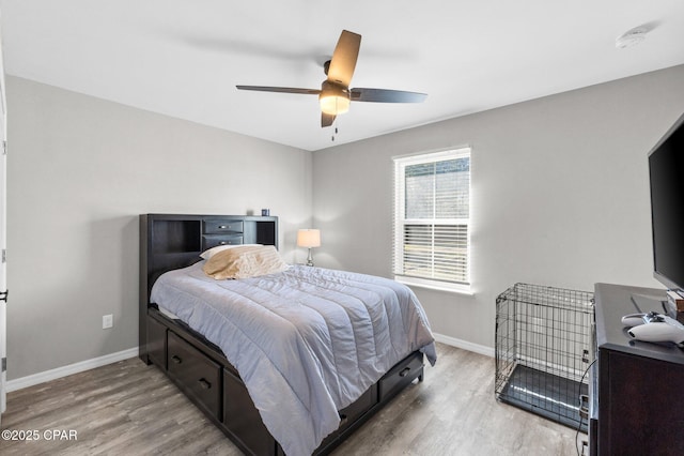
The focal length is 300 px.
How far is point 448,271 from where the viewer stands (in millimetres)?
3373

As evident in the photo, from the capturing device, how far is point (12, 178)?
92.4 inches

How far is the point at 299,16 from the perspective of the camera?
5.63 ft

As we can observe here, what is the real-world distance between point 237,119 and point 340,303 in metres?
2.51

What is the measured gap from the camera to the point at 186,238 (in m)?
3.33

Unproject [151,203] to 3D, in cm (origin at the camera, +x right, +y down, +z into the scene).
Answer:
(-200, -25, 309)

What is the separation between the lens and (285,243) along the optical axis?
4.46 meters

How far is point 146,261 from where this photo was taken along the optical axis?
2.87m

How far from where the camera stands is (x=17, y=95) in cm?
237

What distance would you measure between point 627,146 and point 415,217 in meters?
1.97

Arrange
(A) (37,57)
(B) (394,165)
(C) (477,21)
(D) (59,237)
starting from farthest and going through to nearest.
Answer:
(B) (394,165) → (D) (59,237) → (A) (37,57) → (C) (477,21)

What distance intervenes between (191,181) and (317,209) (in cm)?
190

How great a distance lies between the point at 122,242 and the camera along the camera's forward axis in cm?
291

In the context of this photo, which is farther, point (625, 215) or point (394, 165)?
point (394, 165)

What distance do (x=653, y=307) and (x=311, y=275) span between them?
2.25m

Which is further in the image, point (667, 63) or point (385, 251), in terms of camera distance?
point (385, 251)

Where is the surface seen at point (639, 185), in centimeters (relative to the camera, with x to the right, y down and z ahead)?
(230, -33, 228)

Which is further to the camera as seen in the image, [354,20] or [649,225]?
[649,225]

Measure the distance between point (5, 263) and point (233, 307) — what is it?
6.27ft

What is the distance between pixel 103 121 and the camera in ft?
9.14

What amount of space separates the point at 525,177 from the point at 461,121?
2.95 ft

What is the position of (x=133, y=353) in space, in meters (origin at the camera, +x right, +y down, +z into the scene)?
(-2.09, 1.26, 2.96)

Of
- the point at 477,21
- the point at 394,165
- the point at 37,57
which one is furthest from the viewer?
the point at 394,165
